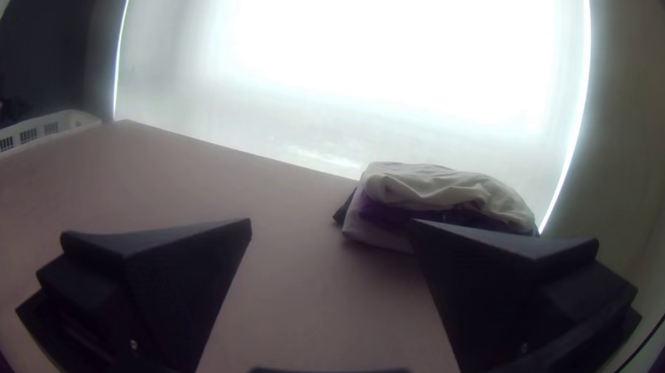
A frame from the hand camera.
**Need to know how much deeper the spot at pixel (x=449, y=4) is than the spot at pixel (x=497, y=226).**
19.3 centimeters.

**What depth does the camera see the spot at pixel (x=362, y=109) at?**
64.5 centimeters.

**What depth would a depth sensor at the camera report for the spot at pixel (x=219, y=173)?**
48.2 centimeters.

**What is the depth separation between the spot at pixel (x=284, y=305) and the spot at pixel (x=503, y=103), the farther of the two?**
31.6 centimeters.

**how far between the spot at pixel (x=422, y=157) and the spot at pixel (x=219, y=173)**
50.3 centimeters.

